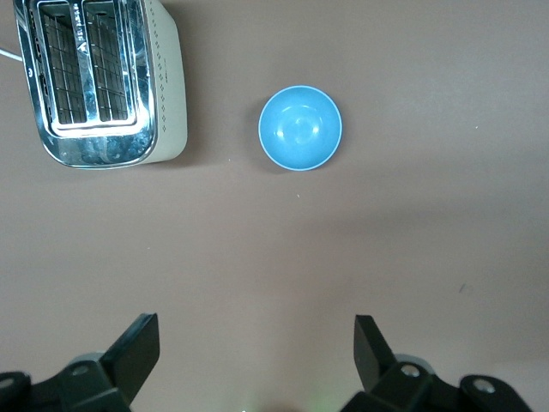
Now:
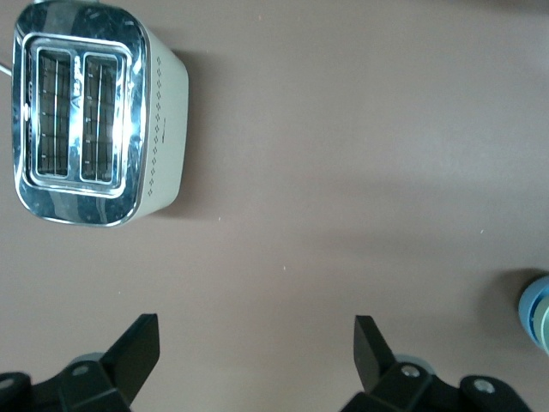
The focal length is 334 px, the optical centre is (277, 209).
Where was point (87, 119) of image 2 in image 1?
[95, 66]
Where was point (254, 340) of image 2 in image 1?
[281, 270]
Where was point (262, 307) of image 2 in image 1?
[284, 237]
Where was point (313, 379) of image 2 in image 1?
[342, 297]
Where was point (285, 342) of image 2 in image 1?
[310, 267]
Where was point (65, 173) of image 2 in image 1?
[84, 120]
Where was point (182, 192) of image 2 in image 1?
[190, 141]
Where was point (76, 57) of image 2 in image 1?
[75, 4]
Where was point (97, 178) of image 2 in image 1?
[113, 120]
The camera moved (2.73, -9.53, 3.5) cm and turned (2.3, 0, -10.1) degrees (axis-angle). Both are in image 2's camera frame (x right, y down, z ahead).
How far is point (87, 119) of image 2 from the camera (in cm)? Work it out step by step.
Same point in image 1: (95, 66)
Lens distortion: small
Without the rotation = (95, 66) rotated by (-2.3, 0, 10.1) degrees = (124, 53)
Parallax in y = 53 - 119 = -66 px
Pixels from centre = 53 - 209 = -156 px
Depth = (focal length * move down - pixels from centre * move ahead) / parallax = (334 * (-9.53) - (-156) * 3.5) / (-66) = (-3183.02 - (-546)) / (-66) = -2637.02 / (-66) = 40.0 cm
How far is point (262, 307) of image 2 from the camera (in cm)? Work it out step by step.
Same point in image 1: (284, 237)
Lens distortion: small
Without the rotation = (284, 237) rotated by (-2.3, 0, 10.1) degrees = (278, 251)
Parallax in y = 251 - 307 = -56 px
Pixels from centre = 251 - 209 = 42 px
Depth = (focal length * move down - pixels from centre * move ahead) / parallax = (334 * (-9.53) - 42 * 3.5) / (-56) = (-3183.02 - 147) / (-56) = -3330.02 / (-56) = 59.5 cm
